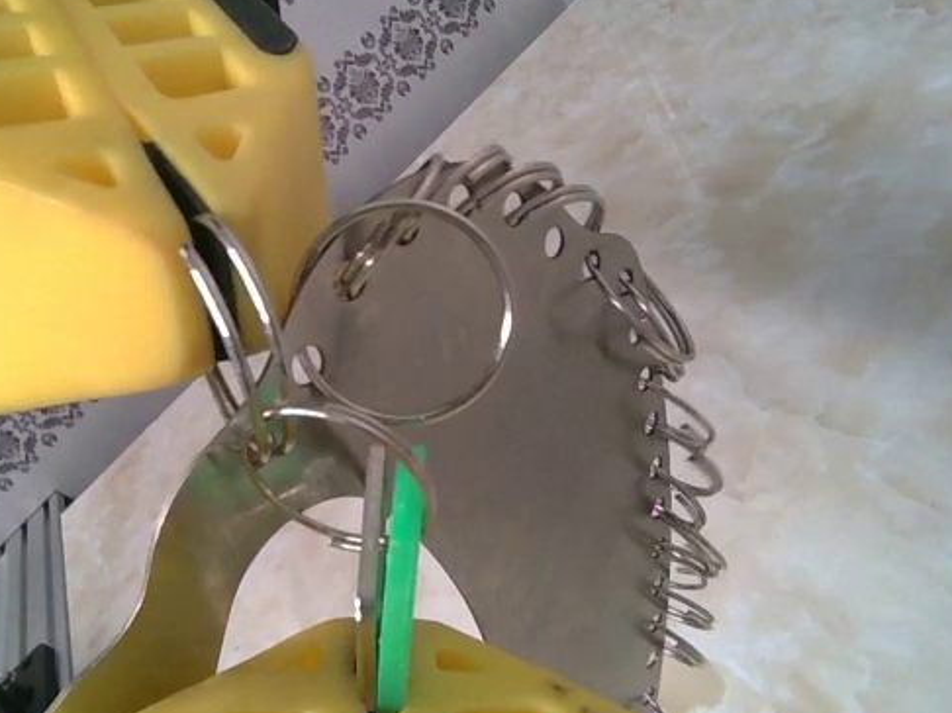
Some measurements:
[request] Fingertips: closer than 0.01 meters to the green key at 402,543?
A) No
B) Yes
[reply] A)
